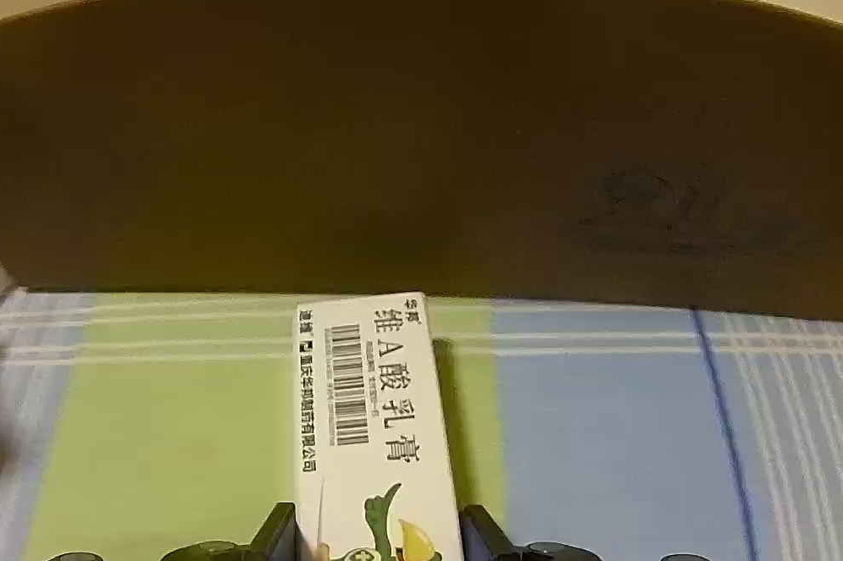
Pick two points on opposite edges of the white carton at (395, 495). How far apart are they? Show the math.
Actual size ≈ 3.4 cm
Opposite edges: (295, 502), (455, 492)
Size in the image = √((455 − 295)² + (502 − 492)²) = 160 px
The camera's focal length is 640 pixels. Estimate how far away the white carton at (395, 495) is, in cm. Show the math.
Distance from the camera = focal length × actual size / size in the image = 640 × 3.4 / 160 = 13.6 cm
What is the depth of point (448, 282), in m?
0.21
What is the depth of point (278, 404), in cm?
19.8
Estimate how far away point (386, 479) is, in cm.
13.5
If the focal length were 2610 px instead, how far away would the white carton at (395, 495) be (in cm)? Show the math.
Distance from the camera = focal length × actual size / size in the image = 2610 × 3.4 / 160 = 55.5 cm
